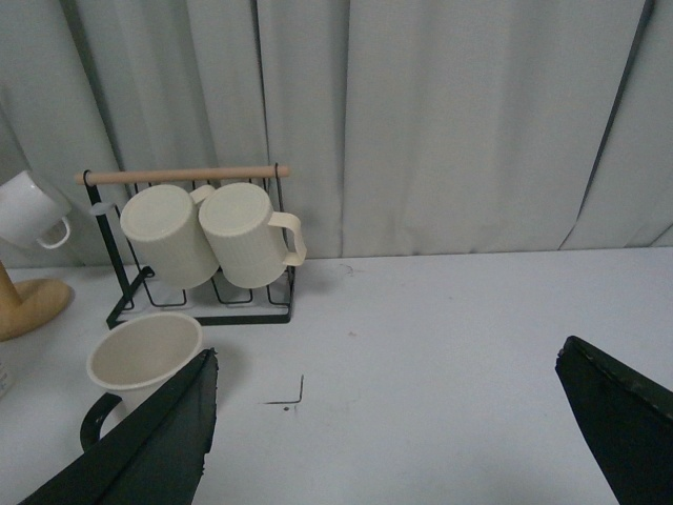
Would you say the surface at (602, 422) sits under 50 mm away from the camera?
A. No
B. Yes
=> A
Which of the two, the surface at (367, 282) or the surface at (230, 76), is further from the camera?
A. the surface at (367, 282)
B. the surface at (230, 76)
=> A
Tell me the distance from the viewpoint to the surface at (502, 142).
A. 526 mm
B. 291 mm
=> A
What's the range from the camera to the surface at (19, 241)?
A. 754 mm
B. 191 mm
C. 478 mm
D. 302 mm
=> C
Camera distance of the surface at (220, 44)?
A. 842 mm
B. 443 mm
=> B
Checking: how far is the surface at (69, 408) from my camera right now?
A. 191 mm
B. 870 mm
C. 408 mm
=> C
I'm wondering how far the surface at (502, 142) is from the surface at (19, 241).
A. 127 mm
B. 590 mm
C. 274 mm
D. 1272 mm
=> B
